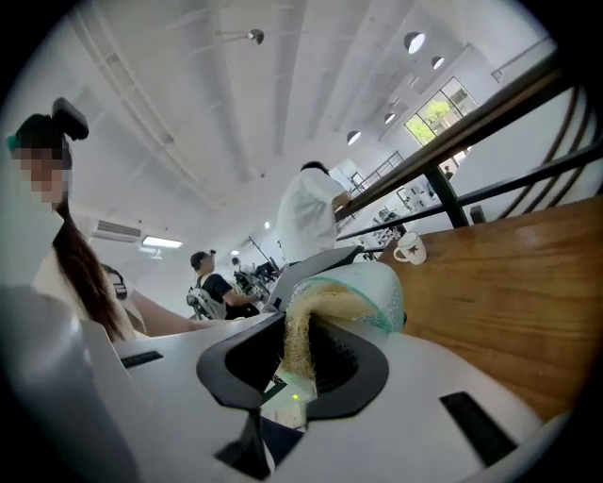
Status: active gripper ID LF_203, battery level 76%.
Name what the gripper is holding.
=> a translucent teal container
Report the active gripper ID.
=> LF_203
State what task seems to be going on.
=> pouring out small tan grains
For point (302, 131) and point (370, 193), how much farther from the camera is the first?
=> 2.738 meters
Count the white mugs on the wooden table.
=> one
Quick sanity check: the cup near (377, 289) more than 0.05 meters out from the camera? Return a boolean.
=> true
